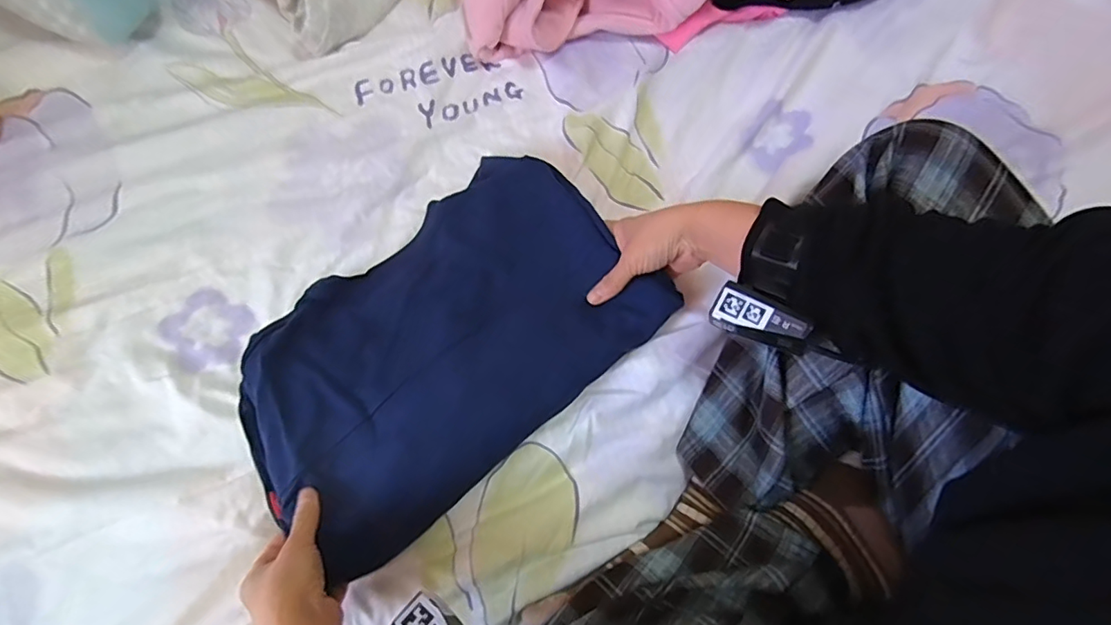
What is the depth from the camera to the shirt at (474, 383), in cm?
47.7
